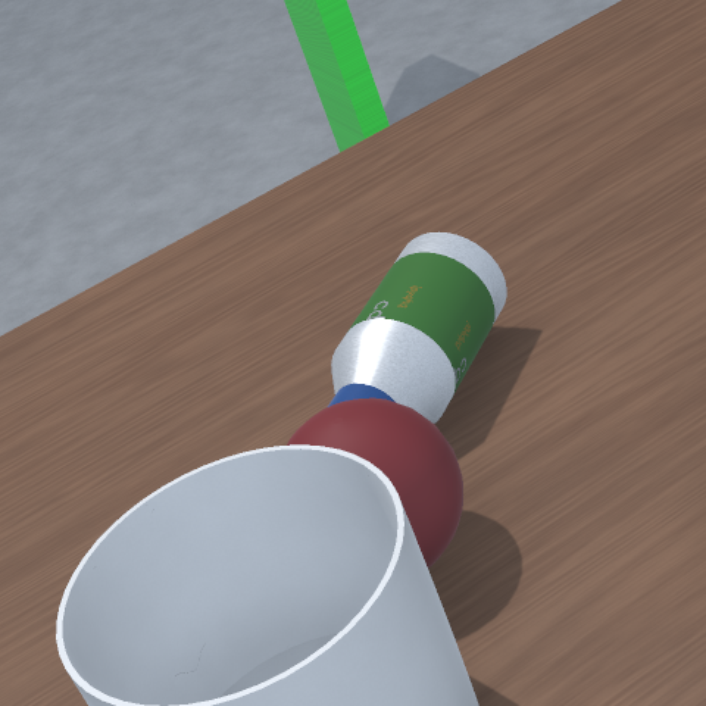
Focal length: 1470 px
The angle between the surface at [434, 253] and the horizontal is 12°.
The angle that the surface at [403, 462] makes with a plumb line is 40°.
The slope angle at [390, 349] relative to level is 39°.
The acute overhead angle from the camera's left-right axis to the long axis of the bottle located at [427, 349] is 65°.
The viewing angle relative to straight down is 58°.
